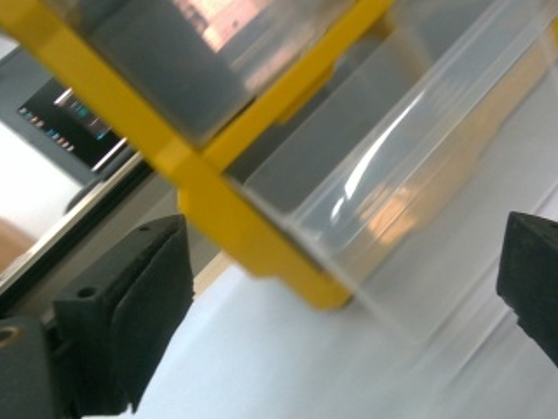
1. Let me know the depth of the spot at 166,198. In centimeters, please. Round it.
139 centimeters.
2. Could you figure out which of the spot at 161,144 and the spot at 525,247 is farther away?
The spot at 161,144.
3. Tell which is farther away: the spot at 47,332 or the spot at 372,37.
The spot at 372,37.
